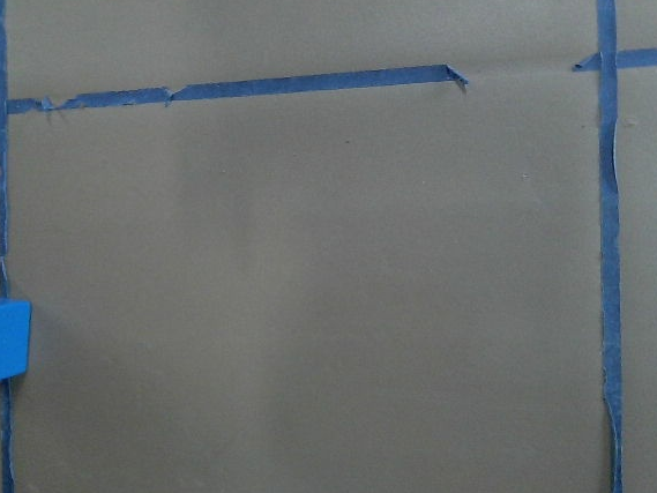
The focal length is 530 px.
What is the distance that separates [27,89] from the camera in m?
0.373

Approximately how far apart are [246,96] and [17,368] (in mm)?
239

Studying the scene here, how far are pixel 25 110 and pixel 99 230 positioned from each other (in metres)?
0.101

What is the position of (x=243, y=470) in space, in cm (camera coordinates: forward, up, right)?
(34.4, -14.4, -5.5)

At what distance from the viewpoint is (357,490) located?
329 mm

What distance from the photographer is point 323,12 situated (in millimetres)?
331

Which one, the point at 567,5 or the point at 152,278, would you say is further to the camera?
the point at 152,278

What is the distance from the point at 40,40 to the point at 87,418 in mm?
262

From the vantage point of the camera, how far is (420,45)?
31.9cm

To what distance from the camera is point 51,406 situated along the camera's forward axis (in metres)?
0.371

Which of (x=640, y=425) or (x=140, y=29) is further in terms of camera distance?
(x=140, y=29)

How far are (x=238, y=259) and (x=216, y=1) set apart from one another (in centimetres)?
16.7

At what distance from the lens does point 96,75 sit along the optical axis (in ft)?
1.189

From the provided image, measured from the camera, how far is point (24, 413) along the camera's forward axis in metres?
0.375

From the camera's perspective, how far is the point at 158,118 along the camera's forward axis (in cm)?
35.4

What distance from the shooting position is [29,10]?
37.2 cm

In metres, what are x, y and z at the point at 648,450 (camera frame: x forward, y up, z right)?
(0.296, -0.115, 0.181)

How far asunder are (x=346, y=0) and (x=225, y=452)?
0.971 ft

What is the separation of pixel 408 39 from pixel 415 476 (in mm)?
264

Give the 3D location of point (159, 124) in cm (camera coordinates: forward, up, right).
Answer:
(35.3, 8.1, -11.1)

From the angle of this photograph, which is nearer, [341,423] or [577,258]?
[577,258]
